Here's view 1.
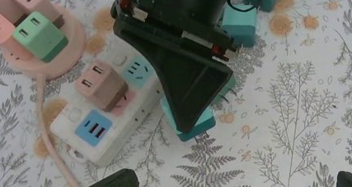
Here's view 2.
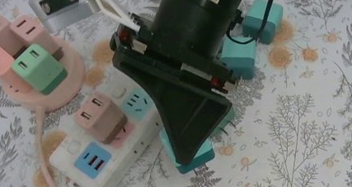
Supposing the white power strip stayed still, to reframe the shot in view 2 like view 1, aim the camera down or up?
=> down
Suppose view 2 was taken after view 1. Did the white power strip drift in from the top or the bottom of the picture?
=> the top
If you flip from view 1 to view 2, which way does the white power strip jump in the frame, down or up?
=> down
